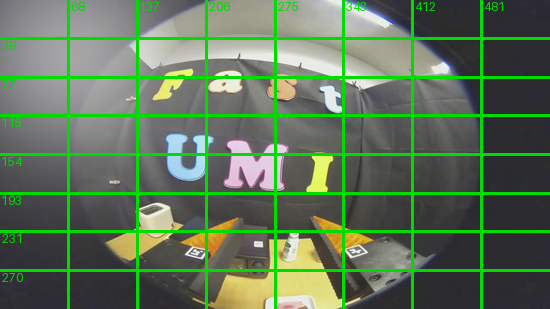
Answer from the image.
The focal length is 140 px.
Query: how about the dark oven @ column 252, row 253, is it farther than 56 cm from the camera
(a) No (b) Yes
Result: a
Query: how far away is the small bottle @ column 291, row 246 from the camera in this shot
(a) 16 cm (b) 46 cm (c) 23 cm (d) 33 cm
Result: b
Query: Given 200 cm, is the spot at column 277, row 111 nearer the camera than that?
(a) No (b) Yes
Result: b
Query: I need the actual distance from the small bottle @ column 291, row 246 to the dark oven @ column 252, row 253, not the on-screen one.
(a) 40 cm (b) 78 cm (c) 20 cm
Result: c
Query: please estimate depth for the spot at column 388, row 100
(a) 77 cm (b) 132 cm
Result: a
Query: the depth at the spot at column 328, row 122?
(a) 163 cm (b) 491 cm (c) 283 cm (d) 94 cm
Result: d
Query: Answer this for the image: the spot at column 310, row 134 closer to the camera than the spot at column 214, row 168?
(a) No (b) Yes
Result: a
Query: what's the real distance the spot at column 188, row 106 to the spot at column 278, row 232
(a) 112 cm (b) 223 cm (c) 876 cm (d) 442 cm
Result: a
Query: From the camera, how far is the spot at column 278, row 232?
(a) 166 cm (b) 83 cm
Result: b
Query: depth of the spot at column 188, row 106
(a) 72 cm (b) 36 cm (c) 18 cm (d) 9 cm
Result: a
